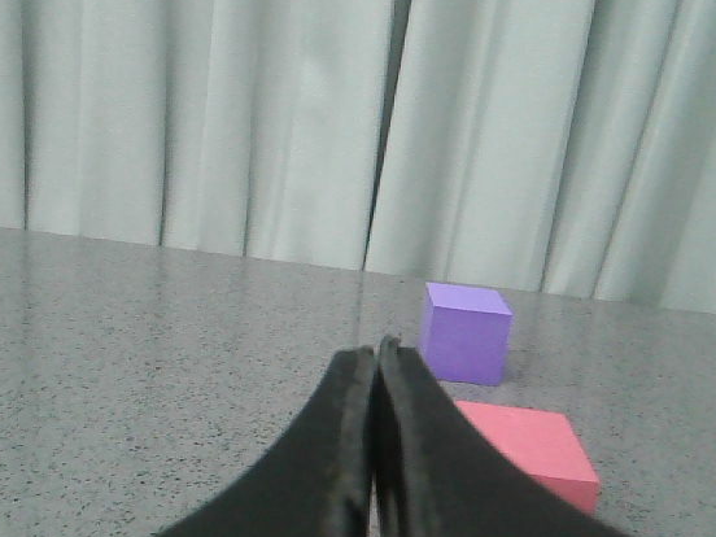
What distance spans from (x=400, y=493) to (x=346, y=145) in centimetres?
65.9

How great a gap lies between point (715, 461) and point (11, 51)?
75.6 centimetres

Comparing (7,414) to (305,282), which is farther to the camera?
(305,282)

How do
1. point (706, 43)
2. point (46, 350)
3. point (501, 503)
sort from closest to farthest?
point (501, 503) < point (46, 350) < point (706, 43)

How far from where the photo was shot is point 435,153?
2.385ft

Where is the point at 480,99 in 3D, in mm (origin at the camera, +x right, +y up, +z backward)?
(137, 189, -700)

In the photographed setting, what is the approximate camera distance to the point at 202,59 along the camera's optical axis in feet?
2.311

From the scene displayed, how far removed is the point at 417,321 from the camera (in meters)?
0.617

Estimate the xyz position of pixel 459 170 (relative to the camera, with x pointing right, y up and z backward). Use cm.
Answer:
(11.9, 11.4, -73.4)

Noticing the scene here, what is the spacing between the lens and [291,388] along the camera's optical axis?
457 mm

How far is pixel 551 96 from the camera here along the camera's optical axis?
68.4cm

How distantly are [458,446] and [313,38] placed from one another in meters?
0.670

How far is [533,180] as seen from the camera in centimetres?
71.3

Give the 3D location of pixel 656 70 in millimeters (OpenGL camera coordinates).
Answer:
(327, 216, -684)

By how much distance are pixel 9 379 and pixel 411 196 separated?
1.478 feet

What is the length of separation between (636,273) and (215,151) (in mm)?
512

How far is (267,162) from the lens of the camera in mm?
735

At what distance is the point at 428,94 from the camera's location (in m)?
0.697

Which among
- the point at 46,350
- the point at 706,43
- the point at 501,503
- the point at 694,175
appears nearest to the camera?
the point at 501,503

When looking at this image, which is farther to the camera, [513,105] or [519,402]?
[513,105]

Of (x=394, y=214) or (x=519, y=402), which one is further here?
(x=394, y=214)

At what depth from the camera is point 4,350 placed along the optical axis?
0.466 meters

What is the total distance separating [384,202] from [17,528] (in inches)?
20.03
